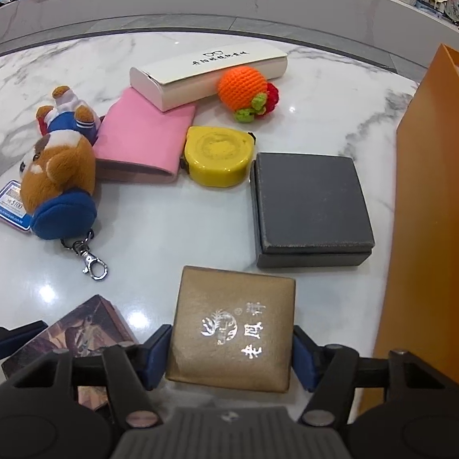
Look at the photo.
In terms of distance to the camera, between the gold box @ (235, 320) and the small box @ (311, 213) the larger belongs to the small box.
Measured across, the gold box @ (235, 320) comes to 1.9 inches.
